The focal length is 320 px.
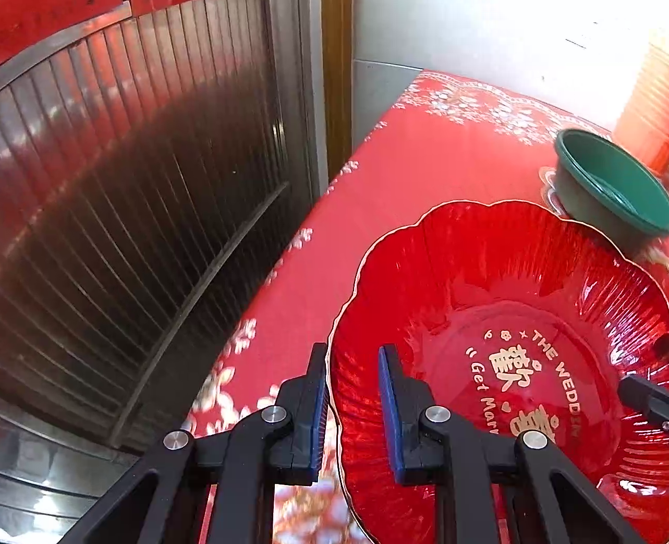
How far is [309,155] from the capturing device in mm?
708

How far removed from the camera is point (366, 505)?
85 mm

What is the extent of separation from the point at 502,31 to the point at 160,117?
24.08 inches

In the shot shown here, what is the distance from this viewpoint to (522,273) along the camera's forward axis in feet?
0.53

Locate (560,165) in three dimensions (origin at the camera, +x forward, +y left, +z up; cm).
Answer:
(26.0, -23.2, 11.3)

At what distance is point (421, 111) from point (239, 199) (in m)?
0.33

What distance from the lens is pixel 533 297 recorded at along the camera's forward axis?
16.2 centimetres

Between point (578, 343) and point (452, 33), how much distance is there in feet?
2.05

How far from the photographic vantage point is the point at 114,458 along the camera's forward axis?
326 millimetres

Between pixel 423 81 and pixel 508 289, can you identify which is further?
pixel 423 81

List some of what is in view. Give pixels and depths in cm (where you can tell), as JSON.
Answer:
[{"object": "red-clothed table", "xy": [435, 145], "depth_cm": 34.5}, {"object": "large red scalloped plate", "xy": [512, 301], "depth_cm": 16.3}, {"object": "green bowls", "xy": [612, 187]}, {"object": "ribbed metal door", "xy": [95, 223], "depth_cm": 27.5}]

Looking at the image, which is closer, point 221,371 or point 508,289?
point 508,289

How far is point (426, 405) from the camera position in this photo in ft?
0.27

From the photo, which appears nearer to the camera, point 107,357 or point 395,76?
point 107,357

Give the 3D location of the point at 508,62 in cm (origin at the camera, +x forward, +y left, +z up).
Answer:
(47.3, -33.9, 42.5)

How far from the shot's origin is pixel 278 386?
184 millimetres

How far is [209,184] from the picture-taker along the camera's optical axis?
44.1 cm

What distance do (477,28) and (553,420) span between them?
2.181ft
